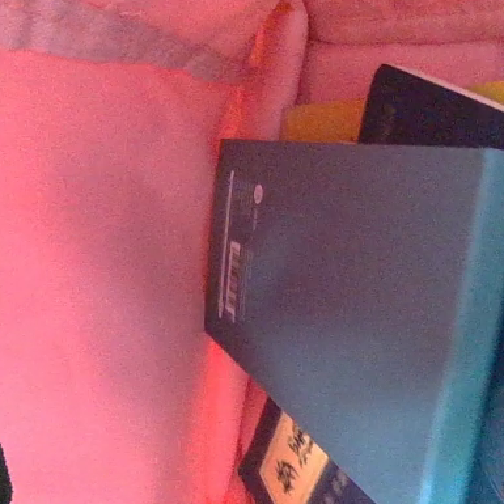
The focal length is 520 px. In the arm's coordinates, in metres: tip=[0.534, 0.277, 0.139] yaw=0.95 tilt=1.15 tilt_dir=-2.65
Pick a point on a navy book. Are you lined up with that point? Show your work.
Navy book: at (361, 258)
Going straight down, the gripper lands at: (469, 420)
Error right in the image ≈ -0.033 m
Error up in the image ≈ 0.036 m
Image right, in the arm's axes = (cos(yaw), sin(yaw)) = (cos(0.95), sin(0.95)) = (0.582, 0.813)
Image up, in the arm's axes = (-sin(yaw), cos(yaw)) = (-0.813, 0.582)
Move = error right × image right + error up × image up = -0.033 × (0.582, 0.813) + 0.036 × (-0.813, 0.582) = (-0.048, -0.006) m
Goal = tip + move = (0.534, 0.277) + (-0.048, -0.006) = (0.486, 0.271) m
Distance to move = √((-0.048)² + (-0.006)²) = 0.048 m
Lined up (within 0.02 m)? 0.048 ≥ 0.02, so no
